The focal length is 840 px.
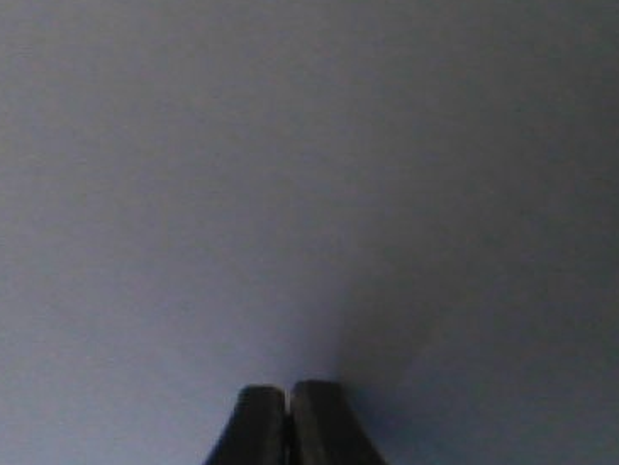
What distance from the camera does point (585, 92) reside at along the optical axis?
100mm

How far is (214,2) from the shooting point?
10.6cm

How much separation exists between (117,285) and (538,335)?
59mm

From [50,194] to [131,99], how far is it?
1.9cm

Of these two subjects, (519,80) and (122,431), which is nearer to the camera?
(519,80)

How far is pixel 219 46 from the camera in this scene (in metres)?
0.108

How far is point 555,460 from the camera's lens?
0.114m

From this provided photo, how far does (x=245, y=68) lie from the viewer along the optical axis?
10.8 cm

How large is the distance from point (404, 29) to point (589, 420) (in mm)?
56

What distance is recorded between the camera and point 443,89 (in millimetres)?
103

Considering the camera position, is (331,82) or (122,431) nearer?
(331,82)

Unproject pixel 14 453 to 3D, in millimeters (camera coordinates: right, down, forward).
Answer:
(-48, 36, 134)

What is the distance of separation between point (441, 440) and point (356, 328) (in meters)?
0.020

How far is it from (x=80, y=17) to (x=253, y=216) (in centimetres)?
3.5

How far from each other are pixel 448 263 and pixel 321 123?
25mm

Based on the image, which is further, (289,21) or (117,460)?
(117,460)

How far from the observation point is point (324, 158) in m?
0.109

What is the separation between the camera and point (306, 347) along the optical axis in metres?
0.117

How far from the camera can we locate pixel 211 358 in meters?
0.122

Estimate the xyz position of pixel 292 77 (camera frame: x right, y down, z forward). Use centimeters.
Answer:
(-0.2, -2.0, 10.7)

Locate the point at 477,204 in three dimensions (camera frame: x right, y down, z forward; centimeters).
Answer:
(2.1, -0.4, 10.6)
